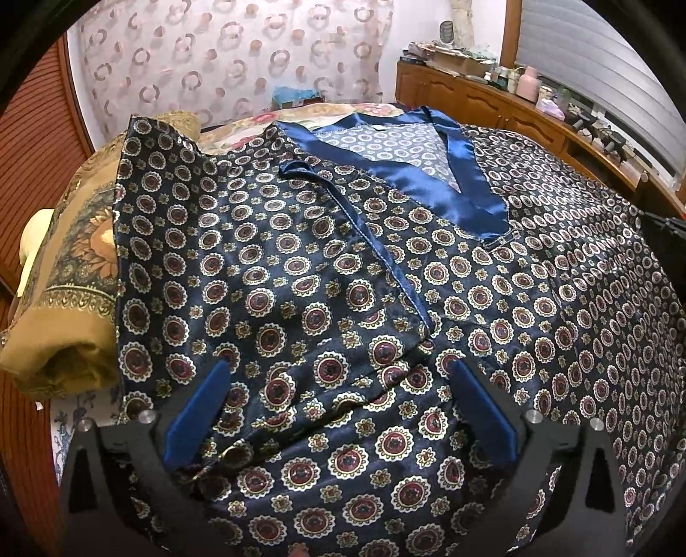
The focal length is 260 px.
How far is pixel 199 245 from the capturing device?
13.8 cm

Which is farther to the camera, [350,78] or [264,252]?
[350,78]

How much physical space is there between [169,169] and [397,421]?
0.199 metres

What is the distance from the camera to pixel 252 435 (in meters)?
0.090

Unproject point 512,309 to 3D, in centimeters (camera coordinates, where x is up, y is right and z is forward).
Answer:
(-1.4, 9.9, 12.7)

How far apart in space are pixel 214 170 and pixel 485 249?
8.24 inches

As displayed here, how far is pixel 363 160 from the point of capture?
21.3 centimetres

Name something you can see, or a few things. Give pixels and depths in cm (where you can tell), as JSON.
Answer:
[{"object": "mustard patterned blanket", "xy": [64, 300]}, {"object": "navy satin shirt", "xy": [536, 300], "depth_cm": 12.9}]

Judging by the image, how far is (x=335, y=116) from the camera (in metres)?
1.063

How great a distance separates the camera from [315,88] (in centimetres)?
155.4

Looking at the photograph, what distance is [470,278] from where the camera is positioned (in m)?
0.141

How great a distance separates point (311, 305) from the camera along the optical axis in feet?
0.409

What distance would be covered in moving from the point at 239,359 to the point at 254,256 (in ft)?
0.192

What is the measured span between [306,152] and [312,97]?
1.756m

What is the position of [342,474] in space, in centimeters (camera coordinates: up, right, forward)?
(-7.3, 0.1, 8.3)

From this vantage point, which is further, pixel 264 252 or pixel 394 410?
pixel 264 252

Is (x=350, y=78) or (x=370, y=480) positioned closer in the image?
(x=370, y=480)

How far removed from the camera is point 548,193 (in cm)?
21.0
